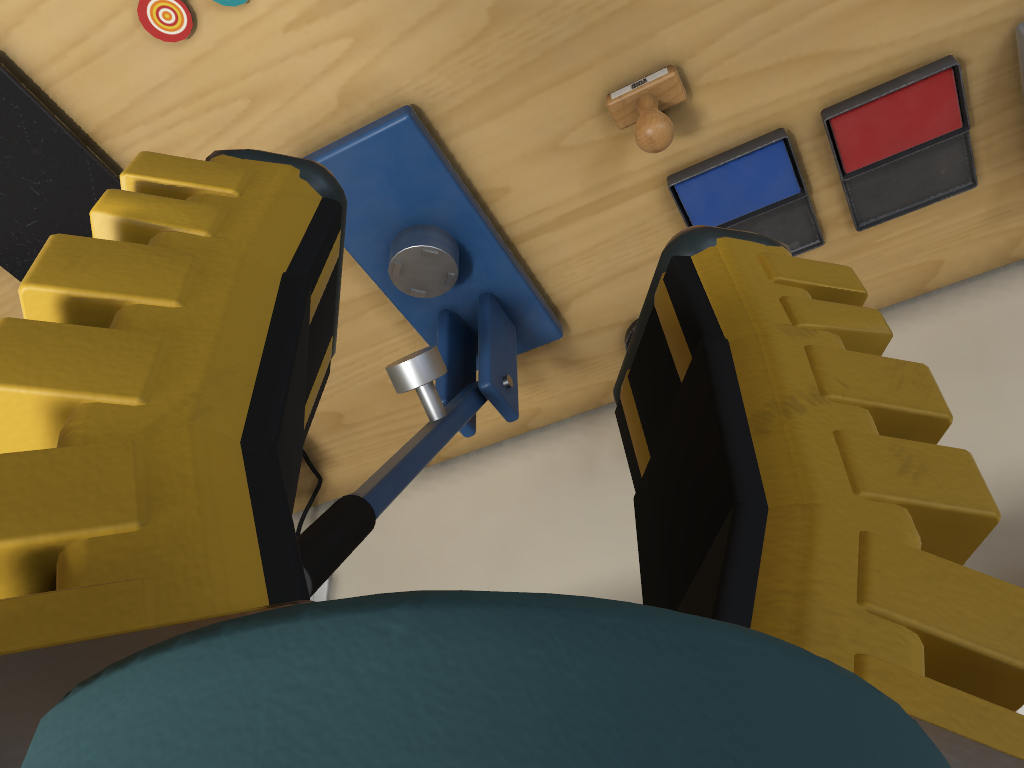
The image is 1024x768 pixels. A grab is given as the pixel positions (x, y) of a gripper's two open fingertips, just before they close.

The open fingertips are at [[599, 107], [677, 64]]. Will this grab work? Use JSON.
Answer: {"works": false, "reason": "misses"}

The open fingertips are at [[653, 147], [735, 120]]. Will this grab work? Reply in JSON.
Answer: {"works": false, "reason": "slips"}

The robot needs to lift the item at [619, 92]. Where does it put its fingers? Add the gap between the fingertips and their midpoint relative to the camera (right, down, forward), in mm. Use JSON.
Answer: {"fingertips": [[614, 143], [688, 94]], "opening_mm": 70, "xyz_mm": [111, -212, 720]}

